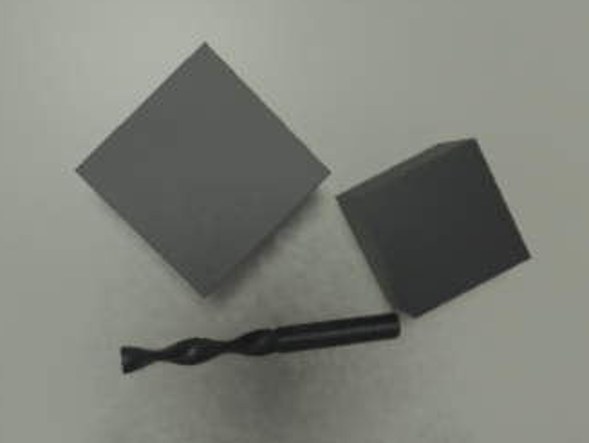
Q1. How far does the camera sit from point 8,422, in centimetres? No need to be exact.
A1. Estimated at 25cm.

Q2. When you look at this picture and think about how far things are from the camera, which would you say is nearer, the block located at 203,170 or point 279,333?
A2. The closer one is the block located at 203,170.

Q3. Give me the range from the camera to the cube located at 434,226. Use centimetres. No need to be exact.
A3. The cube located at 434,226 sits about 22cm away.

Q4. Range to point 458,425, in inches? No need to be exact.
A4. The camera is 10in from point 458,425.

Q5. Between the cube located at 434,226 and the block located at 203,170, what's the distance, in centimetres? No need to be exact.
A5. About 6cm, straight-line.

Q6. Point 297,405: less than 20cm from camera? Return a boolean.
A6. false

